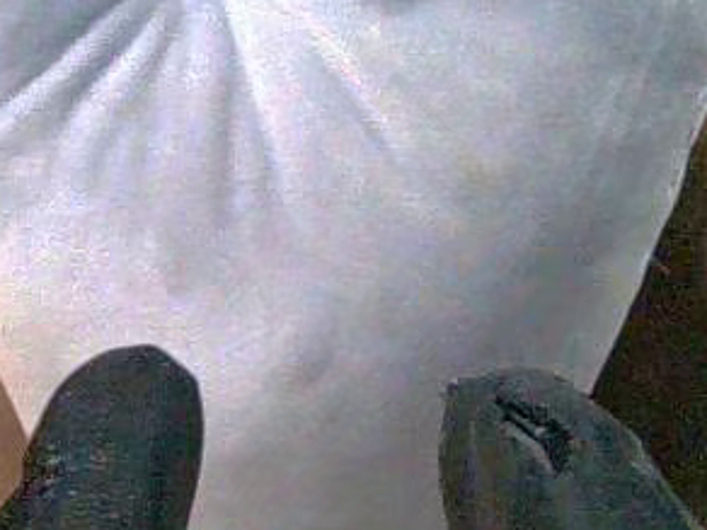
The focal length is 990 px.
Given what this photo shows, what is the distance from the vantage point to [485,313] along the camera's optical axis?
0.999 ft

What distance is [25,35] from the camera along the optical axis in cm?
25.4

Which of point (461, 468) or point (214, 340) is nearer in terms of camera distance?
point (461, 468)

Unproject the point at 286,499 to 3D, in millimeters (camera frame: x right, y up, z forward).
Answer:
(-22, -77, 319)

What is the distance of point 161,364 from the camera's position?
0.089m

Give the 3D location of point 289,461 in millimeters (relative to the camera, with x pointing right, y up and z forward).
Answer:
(-20, -62, 310)

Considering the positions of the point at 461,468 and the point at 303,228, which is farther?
the point at 303,228

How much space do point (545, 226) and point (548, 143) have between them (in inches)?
0.99

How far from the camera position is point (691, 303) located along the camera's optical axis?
456 millimetres

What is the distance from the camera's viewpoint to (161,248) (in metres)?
0.280

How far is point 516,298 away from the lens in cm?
30.7

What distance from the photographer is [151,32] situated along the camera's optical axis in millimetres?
267

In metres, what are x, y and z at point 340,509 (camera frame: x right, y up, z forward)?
(-0.005, -0.082, 0.329)

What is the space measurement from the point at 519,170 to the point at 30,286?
14.4cm

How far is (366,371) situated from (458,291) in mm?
36

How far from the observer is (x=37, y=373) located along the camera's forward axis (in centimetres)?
29.9

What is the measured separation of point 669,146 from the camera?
308mm

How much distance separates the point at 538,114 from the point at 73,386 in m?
0.216

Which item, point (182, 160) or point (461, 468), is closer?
point (461, 468)

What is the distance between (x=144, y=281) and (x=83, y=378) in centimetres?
19.9

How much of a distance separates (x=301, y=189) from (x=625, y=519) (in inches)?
8.50
